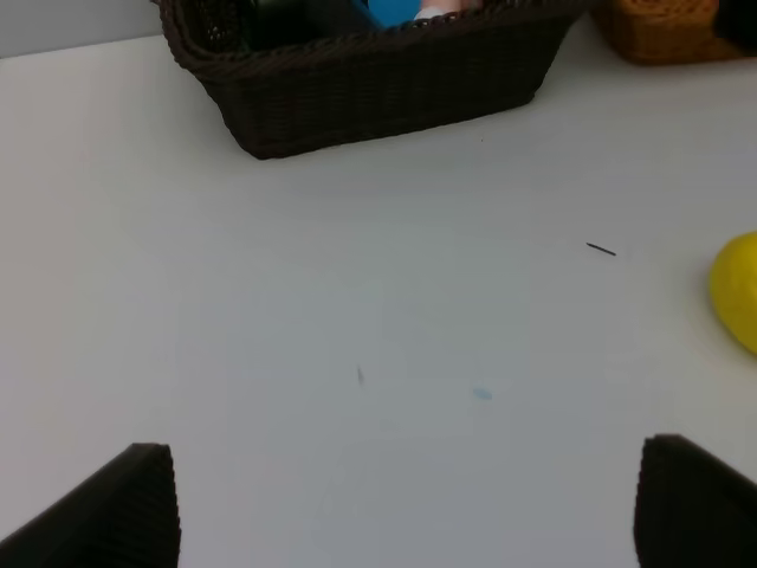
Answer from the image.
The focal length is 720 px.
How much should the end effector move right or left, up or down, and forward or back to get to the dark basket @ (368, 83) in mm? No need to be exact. 12 to the left, 12 up, 406 forward
